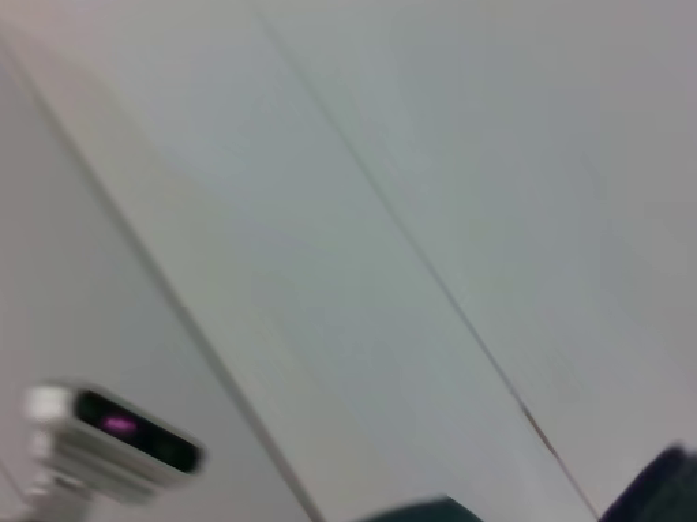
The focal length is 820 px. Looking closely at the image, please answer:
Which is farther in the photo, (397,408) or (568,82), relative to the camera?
(397,408)

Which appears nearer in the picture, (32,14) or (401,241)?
(401,241)

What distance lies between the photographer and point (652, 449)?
0.579 m

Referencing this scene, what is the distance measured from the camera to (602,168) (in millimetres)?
470

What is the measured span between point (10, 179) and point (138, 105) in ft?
1.588

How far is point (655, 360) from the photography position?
1.726 feet

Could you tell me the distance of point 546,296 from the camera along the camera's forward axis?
22.49 inches

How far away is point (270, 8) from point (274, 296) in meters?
0.414

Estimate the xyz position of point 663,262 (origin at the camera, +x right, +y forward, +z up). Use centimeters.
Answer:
(18.0, 47.5, -0.1)

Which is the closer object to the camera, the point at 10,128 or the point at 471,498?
the point at 471,498

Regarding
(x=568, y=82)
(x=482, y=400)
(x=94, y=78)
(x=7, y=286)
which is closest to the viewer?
(x=568, y=82)

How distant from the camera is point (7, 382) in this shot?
51.66 inches

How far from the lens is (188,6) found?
737mm

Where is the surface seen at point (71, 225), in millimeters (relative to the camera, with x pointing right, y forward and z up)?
(-455, 1367, 58)

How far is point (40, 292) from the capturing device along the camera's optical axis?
1.343 meters

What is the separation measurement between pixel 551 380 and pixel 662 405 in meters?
0.095

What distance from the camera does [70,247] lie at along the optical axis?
1362 millimetres

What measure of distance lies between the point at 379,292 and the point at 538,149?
0.939ft

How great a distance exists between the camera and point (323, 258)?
809 millimetres

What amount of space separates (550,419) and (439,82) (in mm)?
288

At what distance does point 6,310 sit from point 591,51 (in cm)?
113.5

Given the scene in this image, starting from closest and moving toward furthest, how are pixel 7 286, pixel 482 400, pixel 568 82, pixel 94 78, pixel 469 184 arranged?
pixel 568 82
pixel 469 184
pixel 482 400
pixel 94 78
pixel 7 286

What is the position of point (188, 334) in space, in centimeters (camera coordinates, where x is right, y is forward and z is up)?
(-26.9, 138.7, -12.4)
